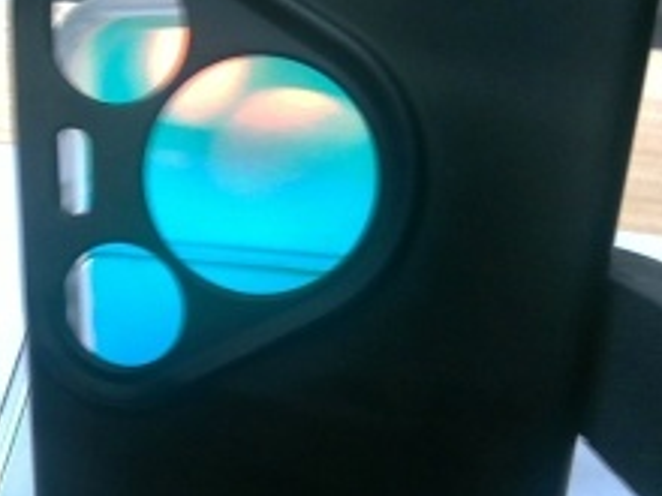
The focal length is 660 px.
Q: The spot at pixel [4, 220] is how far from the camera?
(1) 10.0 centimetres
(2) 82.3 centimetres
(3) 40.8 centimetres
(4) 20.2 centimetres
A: 4
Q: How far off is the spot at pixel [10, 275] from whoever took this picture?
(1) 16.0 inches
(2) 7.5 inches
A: 2
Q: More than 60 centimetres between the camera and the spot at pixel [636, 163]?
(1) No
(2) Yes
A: 1
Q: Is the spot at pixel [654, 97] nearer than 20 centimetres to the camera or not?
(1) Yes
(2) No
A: 2
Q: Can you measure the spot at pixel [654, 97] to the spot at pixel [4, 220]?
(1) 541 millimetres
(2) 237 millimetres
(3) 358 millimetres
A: 2
